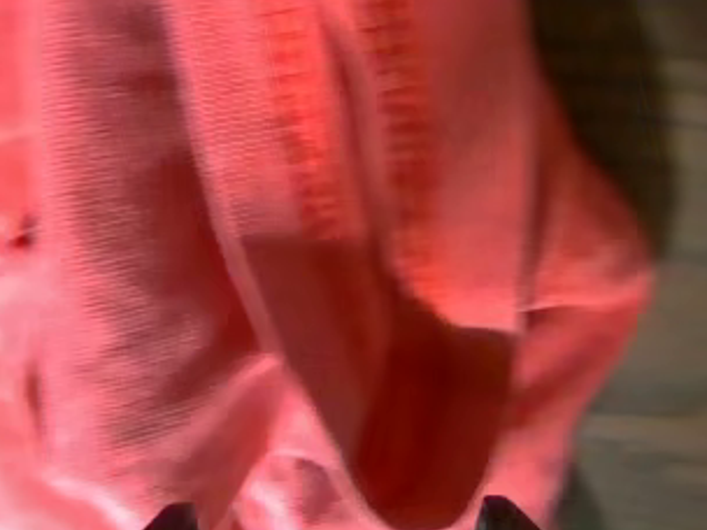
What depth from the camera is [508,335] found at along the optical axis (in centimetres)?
14.0

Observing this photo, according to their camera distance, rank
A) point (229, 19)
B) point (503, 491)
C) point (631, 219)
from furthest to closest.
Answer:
point (503, 491) → point (631, 219) → point (229, 19)

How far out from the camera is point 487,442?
145mm

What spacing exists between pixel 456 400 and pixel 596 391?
0.03 metres

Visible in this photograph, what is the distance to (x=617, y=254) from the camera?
0.14 meters

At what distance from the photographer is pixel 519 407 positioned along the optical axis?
155mm

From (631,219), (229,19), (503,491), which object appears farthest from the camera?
(503,491)

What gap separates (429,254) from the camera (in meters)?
0.13

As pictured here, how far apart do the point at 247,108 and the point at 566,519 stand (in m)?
0.12

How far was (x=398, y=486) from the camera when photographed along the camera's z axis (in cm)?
14.6

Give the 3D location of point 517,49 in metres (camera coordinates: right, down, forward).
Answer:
(0.026, -0.034, 0.122)

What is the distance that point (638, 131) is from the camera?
0.438ft

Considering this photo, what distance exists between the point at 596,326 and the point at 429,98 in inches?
2.33

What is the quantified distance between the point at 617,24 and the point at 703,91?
0.02m

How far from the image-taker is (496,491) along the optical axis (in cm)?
16.3

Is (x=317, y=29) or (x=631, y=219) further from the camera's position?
(x=631, y=219)

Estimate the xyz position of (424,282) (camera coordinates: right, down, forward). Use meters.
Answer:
(0.013, 0.003, 0.136)

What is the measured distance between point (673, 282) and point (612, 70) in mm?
43

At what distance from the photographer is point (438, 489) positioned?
0.478ft

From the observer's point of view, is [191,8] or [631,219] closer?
[191,8]

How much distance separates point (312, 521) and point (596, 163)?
0.10m

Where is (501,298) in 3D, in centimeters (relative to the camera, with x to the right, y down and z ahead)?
(2.6, 0.6, 13.6)

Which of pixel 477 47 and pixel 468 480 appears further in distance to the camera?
pixel 468 480
